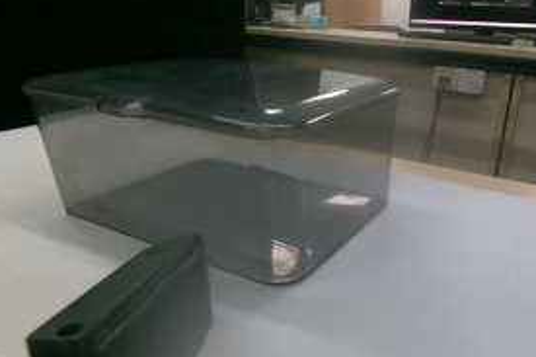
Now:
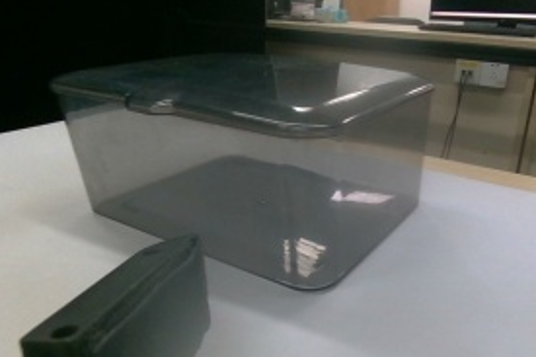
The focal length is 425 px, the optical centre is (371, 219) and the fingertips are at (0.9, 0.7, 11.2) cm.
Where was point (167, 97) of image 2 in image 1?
[137, 99]
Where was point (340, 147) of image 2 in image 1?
[304, 147]
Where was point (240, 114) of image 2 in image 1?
[209, 116]
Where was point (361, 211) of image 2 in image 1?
[328, 210]
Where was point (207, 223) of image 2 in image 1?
[180, 223]
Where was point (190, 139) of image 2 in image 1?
[162, 141]
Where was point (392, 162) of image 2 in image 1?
[358, 163]
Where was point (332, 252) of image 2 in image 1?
[299, 249]
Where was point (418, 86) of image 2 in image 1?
[384, 90]
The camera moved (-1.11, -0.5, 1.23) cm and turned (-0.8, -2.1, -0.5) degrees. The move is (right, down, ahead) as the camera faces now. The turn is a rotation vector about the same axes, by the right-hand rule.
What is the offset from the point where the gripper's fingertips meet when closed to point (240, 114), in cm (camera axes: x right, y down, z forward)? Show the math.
Same point in image 1: (209, 116)
Lens distortion: small
With the camera's turn undone = (209, 116) rotated by (0.8, 2.1, 0.5) degrees = (227, 110)
Disparity in x = 227 - 240 = -13 px
Pixels from centre = 227 - 371 = -144 px
Depth = (focal length * move right - pixels from centre * move ahead) / disparity = (425 * (-1.11) - (-144) * 1.23) / (-13) = (-471.75 - (-177.12)) / (-13) = -294.63 / (-13) = 22.7 cm
Right of the camera = (x - centre x) * depth / focal length = (240 - 371) * 22.7 / 425 = -7.0 cm
Down from the camera = (y - centre y) * depth / focal length = (114 - 219) * 22.7 / 425 = -5.6 cm
From the fingertips = (right, down, depth) - fingertips = (-7.0, -5.6, 22.7) - (0.9, 0.7, 11.2) = (-7.9, -6.3, 11.5) cm
If I closed now, would that point be between the fingertips? no
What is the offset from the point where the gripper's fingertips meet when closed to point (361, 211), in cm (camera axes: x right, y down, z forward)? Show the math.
Same point in image 1: (328, 210)
Lens distortion: small
With the camera's turn undone = (328, 210) rotated by (0.8, 2.1, 0.5) degrees = (344, 204)
Disparity in x = 344 - 361 = -17 px
Pixels from centre = 344 - 371 = -27 px
Depth = (focal length * move right - pixels from centre * move ahead) / disparity = (425 * (-1.11) - (-27) * 1.23) / (-17) = (-471.75 - (-33.21)) / (-17) = -438.54 / (-17) = 25.8 cm
Right of the camera = (x - centre x) * depth / focal length = (361 - 371) * 25.8 / 425 = -0.6 cm
Down from the camera = (y - centre y) * depth / focal length = (211 - 219) * 25.8 / 425 = -0.5 cm
From the fingertips = (right, down, depth) - fingertips = (-0.6, -0.5, 25.8) - (0.9, 0.7, 11.2) = (-1.5, -1.2, 14.6) cm
If I closed now, would that point be between the fingertips? no
